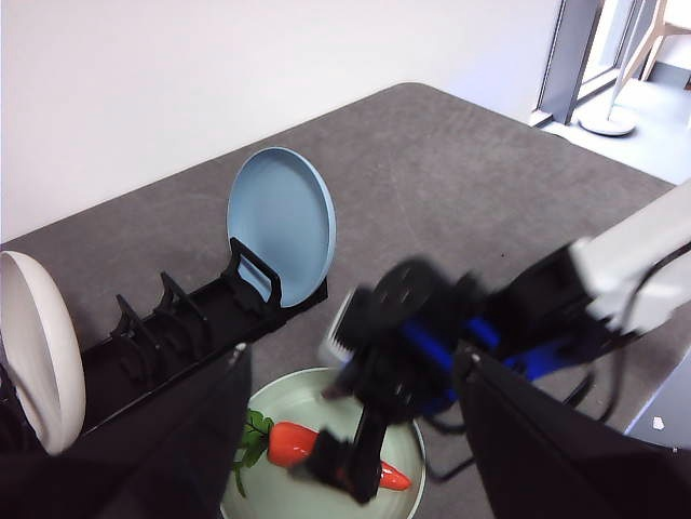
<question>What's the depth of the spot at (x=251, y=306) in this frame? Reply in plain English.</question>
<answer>63.3 cm or so.</answer>
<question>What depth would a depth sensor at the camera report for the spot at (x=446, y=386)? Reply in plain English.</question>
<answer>I'd say 34.9 cm.</answer>
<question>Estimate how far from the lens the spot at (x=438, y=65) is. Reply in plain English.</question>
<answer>127.5 cm, roughly.</answer>
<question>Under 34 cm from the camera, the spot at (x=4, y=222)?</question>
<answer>No</answer>
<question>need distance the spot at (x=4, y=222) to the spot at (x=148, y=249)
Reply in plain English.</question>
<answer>Around 22.9 cm.</answer>
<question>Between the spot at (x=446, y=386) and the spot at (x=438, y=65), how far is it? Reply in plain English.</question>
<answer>I'd say 111.1 cm.</answer>
